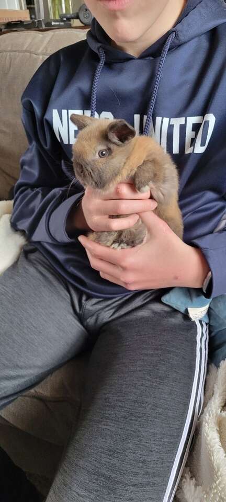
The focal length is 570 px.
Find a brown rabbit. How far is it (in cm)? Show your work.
Position in the image: (122, 163)
Endpoints: (73, 113), (181, 238)
Size in the image = √((181 - 73)² + (238 - 113)²) = 165 px
True size ≈ 23.2 cm
Distance from the camera = focal length · true size / size in the image = 570 · 23.2 / 165 = 80.1 cm
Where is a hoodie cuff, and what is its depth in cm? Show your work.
Position in the image: (62, 219)
Endpoints: (56, 240), (71, 195)
Size in the image = √((71 - 56)² + (240 - 195)²) = 47 px
True size ≈ 7.8 cm
Distance from the camera = focal length · true size / size in the image = 570 · 7.8 / 47 = 94.6 cm
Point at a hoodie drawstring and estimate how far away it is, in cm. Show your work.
Position in the image: (157, 81)
Endpoints: (144, 135), (173, 31)
Size in the image = √((173 - 144)² + (135 - 31)²) = 108 px
True size ≈ 16.4 cm
Distance from the camera = focal length · true size / size in the image = 570 · 16.4 / 108 = 86.6 cm
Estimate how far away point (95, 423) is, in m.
0.76
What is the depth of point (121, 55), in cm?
89.7
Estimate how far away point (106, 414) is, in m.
0.76
